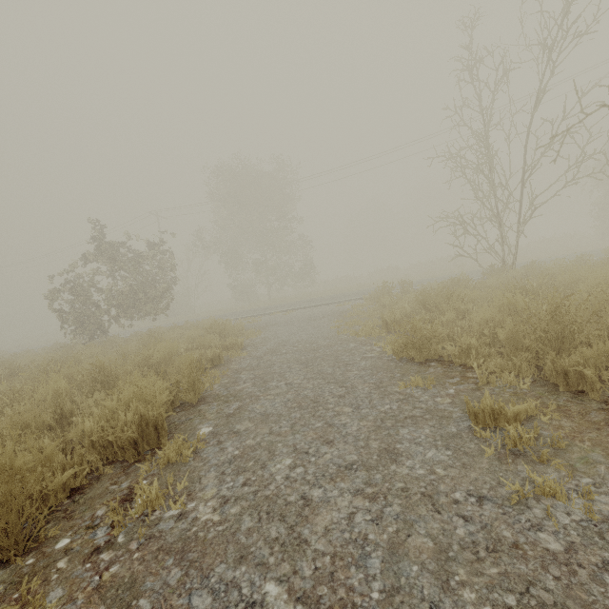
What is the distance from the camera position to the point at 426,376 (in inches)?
146

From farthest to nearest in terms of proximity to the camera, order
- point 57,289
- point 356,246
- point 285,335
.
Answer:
1. point 356,246
2. point 57,289
3. point 285,335

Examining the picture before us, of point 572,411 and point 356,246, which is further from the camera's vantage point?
point 356,246

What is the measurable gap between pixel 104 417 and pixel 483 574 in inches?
135

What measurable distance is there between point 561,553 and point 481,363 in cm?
264

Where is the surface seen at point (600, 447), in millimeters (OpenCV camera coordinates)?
(1872, 904, 1923)

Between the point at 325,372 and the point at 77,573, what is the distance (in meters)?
3.37

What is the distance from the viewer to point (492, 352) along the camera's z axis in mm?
3768

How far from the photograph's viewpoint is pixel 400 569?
1384 mm

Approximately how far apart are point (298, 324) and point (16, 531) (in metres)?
9.67

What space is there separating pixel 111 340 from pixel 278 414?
445 inches

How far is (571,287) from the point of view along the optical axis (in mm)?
5527

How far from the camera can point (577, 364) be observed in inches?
105

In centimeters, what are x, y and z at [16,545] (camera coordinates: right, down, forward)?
(-185, 155, 196)

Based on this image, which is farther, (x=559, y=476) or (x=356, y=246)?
(x=356, y=246)

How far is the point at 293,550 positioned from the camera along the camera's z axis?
1.59m

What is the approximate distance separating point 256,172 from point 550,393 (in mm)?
30223

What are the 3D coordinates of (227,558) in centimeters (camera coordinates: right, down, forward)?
(-41, 135, 162)

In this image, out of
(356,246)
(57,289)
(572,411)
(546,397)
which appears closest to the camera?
(572,411)

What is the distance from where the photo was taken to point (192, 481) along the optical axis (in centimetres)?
240

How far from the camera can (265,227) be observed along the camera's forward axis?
28.2 meters

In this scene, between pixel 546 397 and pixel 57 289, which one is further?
pixel 57 289

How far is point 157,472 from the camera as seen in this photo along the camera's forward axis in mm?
2625
